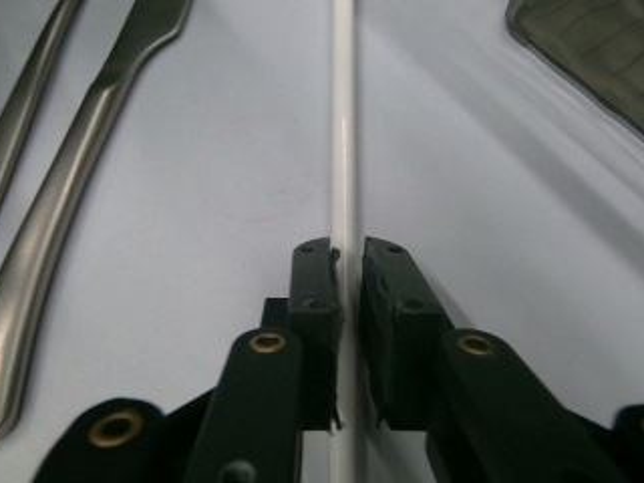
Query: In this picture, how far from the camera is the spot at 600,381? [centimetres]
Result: 10.2
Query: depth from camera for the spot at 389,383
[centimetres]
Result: 7.5
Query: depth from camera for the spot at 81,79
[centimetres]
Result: 15.1
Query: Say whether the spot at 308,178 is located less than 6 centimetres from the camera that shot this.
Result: no
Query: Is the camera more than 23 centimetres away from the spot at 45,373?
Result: no
